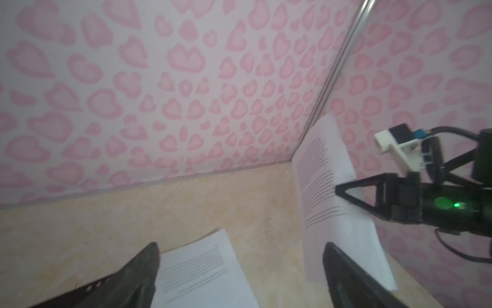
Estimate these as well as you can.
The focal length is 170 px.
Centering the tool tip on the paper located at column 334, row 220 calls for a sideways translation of 16.8 centimeters right.
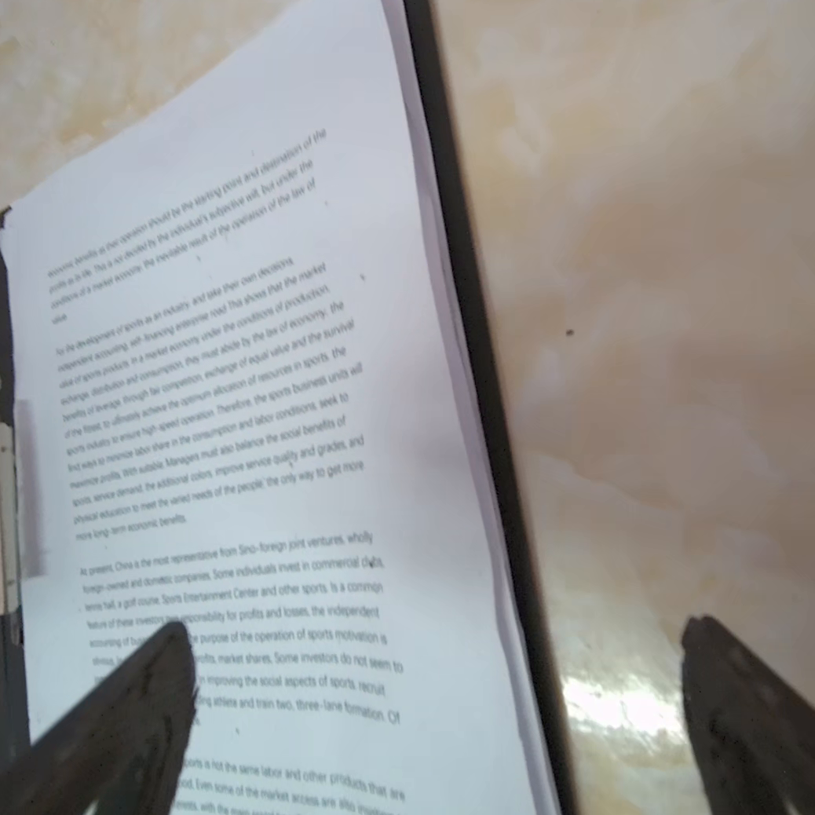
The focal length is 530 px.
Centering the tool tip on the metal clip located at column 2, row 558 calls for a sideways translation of 17.0 centimeters left.
